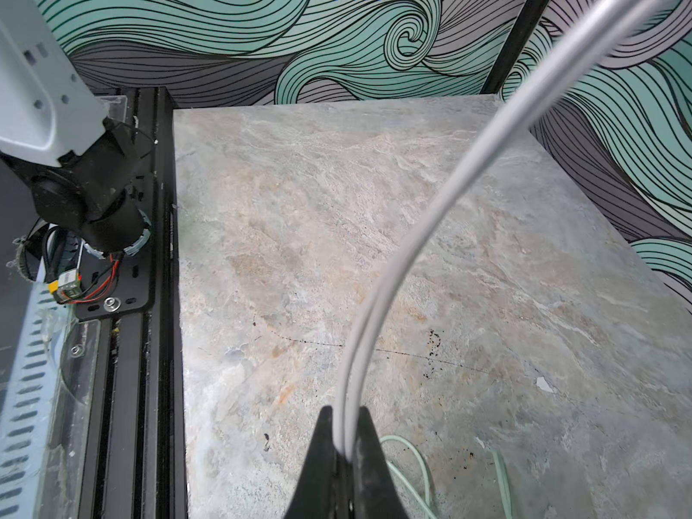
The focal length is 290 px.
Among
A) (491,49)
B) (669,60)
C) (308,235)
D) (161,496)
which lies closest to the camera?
(161,496)

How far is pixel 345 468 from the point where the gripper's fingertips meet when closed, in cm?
2.7

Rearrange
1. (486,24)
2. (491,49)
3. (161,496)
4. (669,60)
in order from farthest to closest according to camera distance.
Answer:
(491,49)
(486,24)
(669,60)
(161,496)

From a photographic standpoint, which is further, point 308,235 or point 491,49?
point 491,49

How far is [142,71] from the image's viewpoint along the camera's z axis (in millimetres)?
499

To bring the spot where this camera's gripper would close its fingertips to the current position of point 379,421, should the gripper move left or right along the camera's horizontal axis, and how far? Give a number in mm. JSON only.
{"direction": "right", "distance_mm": 38}

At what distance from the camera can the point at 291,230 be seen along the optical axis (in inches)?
16.39

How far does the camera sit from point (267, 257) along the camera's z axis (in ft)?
1.276

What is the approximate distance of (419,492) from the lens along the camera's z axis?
286mm

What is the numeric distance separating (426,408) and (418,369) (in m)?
0.039

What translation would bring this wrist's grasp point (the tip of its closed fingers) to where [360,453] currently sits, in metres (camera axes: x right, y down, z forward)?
(0.005, -0.006, -0.026)

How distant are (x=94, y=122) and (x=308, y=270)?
0.250 meters

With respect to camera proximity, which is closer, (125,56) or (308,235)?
(308,235)

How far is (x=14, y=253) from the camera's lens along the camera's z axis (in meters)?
0.336

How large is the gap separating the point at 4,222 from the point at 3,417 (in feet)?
0.739

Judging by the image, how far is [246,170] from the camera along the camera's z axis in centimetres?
45.9

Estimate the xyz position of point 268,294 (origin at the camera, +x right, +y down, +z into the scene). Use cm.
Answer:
(-9.6, 4.1, 36.4)

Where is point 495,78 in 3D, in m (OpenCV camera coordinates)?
(0.365, -0.414, 0.713)

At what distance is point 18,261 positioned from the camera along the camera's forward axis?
33.0 cm

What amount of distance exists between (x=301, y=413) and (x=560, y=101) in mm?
732

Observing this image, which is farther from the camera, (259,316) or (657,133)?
(657,133)

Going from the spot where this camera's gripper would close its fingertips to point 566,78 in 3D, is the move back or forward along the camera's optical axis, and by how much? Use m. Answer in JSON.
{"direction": "back", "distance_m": 0.049}

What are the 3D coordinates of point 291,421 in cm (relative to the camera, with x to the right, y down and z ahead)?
(-5.6, 15.5, 29.9)

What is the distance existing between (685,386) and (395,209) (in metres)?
0.442

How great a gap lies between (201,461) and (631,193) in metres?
0.743

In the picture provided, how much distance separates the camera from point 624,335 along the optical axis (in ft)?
1.364

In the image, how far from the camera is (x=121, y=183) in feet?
0.920
